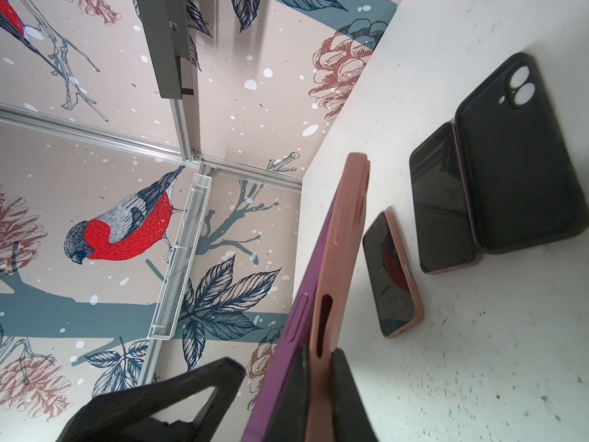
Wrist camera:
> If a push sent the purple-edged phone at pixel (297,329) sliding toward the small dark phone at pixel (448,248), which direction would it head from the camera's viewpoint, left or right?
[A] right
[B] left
[A] right
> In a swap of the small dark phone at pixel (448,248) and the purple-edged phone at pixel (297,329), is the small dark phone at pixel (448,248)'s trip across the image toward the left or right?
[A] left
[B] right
[A] left
